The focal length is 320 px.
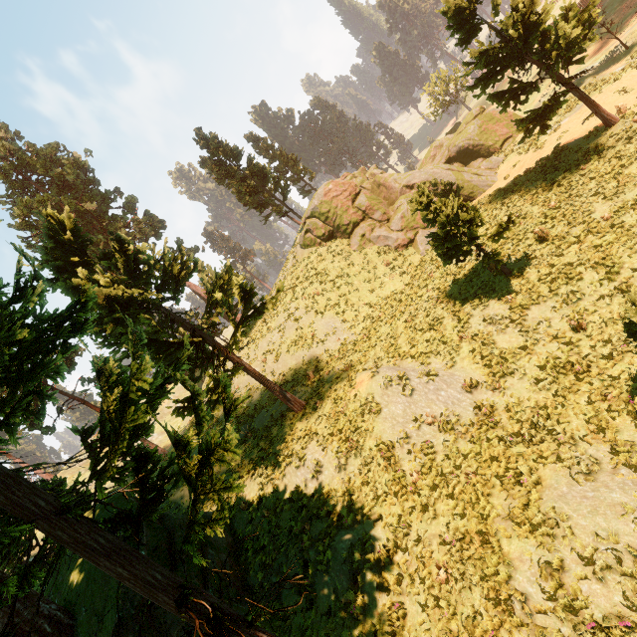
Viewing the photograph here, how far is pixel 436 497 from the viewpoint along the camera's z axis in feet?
32.4

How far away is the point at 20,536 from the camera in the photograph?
5672mm

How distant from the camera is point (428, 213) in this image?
14.4 m

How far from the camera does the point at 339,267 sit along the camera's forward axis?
28.5m

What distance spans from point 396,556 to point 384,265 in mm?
21021

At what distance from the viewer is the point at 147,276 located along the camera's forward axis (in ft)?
59.1

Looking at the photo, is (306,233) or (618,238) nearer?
(618,238)

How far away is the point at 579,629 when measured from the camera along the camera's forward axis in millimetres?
6148

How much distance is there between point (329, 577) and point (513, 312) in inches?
487

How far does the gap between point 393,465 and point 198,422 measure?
8.08 meters

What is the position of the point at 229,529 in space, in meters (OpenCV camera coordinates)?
(-4.05, 9.57, 14.48)

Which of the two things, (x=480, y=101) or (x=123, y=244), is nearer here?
(x=123, y=244)

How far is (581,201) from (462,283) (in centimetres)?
649

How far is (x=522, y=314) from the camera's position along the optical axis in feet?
44.6

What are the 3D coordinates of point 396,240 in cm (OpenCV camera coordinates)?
(660, -660, 2692)

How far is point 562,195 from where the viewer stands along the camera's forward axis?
1666cm

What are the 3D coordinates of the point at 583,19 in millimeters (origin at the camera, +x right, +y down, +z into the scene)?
(13169, -14849, 15812)

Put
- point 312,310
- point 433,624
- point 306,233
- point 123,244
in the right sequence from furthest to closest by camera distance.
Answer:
point 306,233
point 312,310
point 123,244
point 433,624

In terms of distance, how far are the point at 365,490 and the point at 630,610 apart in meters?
7.32

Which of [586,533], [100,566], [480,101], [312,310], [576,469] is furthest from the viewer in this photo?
[480,101]

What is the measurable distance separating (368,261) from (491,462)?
20.3 metres

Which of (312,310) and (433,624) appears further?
(312,310)

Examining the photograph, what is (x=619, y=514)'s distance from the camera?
22.9 ft
